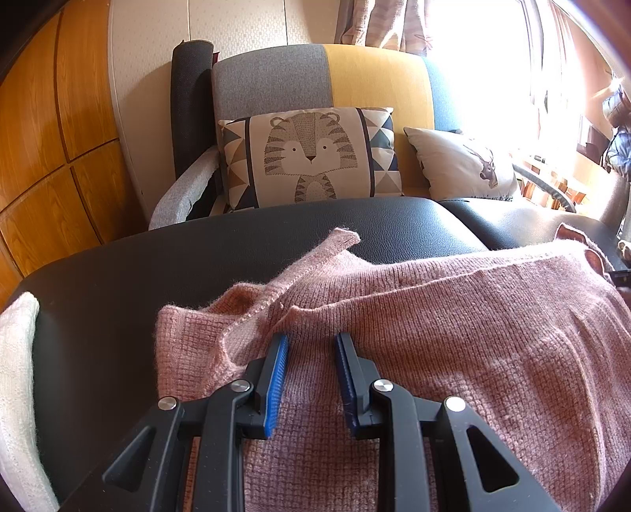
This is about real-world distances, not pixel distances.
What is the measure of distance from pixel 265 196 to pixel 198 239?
0.399 m

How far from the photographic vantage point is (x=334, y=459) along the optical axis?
0.243 feet

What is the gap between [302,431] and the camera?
0.273 feet

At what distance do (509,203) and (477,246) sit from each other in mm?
208

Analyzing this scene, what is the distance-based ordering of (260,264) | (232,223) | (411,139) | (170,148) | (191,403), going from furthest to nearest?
(170,148) → (411,139) → (232,223) → (260,264) → (191,403)

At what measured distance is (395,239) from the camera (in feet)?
0.751

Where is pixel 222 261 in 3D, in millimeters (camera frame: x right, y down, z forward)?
(-83, -13, 217)

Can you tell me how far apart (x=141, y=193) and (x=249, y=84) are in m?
0.768

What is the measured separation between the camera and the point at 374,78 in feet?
1.914

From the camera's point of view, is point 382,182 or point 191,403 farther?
point 382,182

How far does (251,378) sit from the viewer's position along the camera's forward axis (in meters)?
0.082

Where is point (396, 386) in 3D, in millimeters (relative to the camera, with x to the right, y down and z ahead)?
(29, 38, 73)

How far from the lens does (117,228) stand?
0.787 m

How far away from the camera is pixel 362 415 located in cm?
6.6

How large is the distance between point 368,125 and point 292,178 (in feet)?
0.891

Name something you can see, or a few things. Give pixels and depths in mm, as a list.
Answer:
- pink knit sweater (454, 335): 98 mm
- tiger cushion (310, 158): 587 mm

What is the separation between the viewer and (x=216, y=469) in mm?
40

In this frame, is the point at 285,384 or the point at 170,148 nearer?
the point at 285,384
